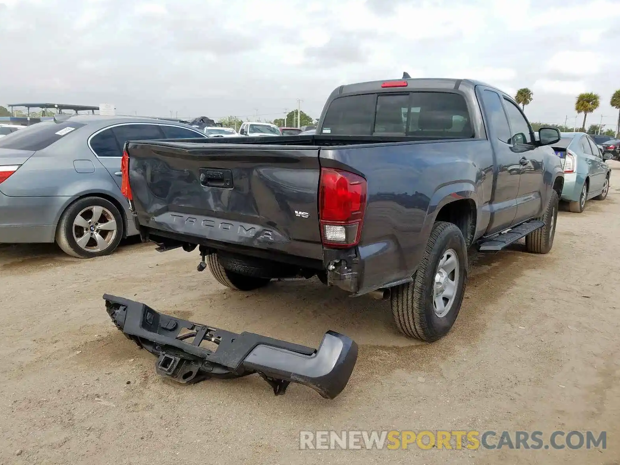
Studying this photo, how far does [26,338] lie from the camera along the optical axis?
3543mm

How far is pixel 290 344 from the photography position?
2679 millimetres

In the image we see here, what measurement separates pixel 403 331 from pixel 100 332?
2241 millimetres

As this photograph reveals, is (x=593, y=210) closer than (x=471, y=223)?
No

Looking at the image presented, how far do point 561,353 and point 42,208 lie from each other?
5040 millimetres

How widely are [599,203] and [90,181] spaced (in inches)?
425

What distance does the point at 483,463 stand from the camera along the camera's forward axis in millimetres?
2325

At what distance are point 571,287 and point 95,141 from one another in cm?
544

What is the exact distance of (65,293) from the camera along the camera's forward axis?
14.6 ft

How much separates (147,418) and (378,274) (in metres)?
1.48

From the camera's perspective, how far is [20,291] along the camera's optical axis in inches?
178

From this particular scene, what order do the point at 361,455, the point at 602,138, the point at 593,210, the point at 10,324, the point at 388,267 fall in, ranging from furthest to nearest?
the point at 602,138, the point at 593,210, the point at 10,324, the point at 388,267, the point at 361,455

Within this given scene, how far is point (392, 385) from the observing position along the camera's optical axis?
2966 mm

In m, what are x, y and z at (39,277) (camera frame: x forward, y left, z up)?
(4.90, 2.73, -0.46)

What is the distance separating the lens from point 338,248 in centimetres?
258

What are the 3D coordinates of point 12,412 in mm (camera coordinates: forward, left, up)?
(2641, 1620, -980)

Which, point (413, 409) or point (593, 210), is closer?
point (413, 409)

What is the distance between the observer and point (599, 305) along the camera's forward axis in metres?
4.37

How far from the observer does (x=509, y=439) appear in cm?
249

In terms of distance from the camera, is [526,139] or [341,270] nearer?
[341,270]

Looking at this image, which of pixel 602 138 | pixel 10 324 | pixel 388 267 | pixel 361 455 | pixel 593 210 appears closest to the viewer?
pixel 361 455

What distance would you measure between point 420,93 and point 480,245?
1.46 m

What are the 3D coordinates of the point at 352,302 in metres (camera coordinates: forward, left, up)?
(4.25, -0.38, -0.61)
